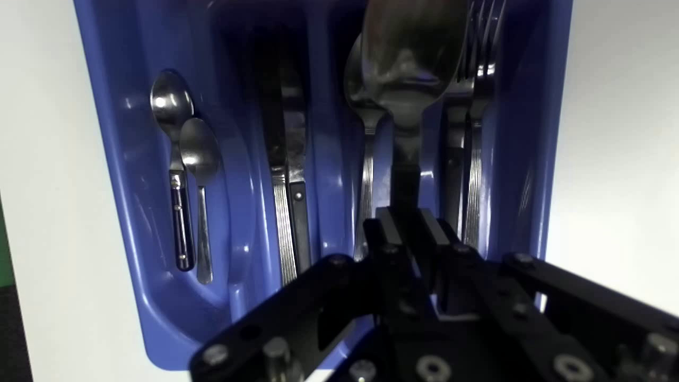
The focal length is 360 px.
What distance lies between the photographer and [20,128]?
0.28 m

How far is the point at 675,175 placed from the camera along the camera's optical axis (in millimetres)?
265

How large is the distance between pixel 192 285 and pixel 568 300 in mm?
268

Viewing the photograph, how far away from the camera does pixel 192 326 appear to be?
27.4 cm

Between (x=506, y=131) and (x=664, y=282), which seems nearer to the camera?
(x=506, y=131)

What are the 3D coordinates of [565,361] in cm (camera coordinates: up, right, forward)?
(-3.3, 4.5, 7.1)

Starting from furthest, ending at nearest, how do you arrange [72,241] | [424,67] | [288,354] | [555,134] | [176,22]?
[72,241] → [176,22] → [555,134] → [424,67] → [288,354]

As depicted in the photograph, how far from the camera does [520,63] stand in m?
0.23

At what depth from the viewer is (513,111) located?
24.2 cm

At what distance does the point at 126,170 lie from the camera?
23.8 cm

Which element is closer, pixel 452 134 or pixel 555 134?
pixel 555 134

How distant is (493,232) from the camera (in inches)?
10.74

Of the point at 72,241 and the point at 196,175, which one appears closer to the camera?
the point at 196,175

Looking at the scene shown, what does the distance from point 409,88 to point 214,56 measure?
5.01 inches

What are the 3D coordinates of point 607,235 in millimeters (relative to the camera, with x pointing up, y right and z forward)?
(-35, 209, 278)

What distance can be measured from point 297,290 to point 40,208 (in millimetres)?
294

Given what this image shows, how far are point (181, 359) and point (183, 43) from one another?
227 millimetres

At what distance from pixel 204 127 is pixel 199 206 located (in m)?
0.06

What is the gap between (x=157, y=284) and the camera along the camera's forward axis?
0.876 feet

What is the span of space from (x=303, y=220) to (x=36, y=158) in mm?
215

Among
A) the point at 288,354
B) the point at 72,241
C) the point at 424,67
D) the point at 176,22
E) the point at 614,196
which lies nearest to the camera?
the point at 288,354

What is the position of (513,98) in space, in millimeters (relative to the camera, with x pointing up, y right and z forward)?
(61, 119, 242)

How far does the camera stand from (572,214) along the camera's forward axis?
275mm
